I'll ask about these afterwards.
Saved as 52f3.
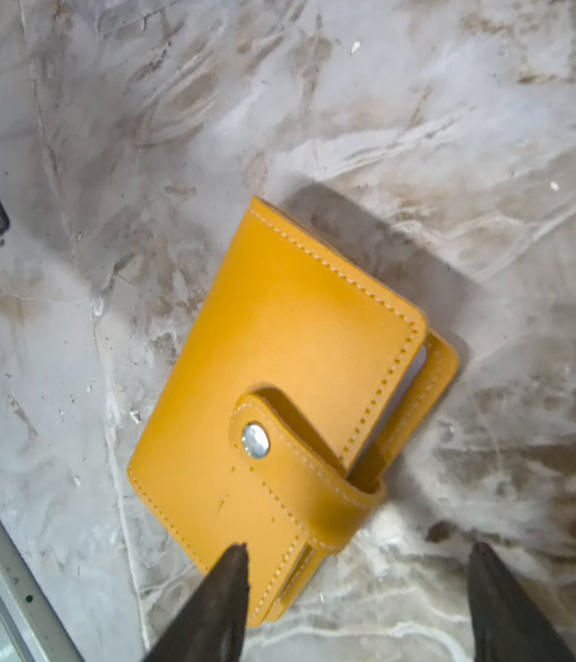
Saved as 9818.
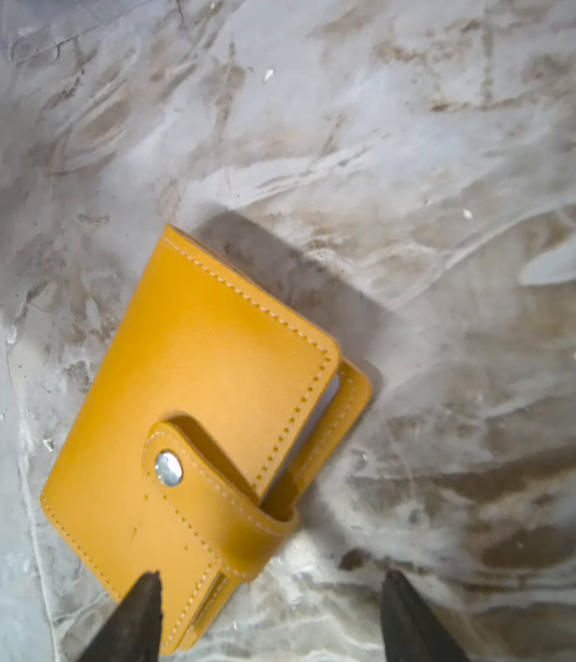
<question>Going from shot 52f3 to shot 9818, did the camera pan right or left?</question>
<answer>right</answer>
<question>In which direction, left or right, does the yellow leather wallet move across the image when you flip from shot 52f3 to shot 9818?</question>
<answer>left</answer>
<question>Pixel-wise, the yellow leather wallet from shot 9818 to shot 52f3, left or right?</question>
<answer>right</answer>
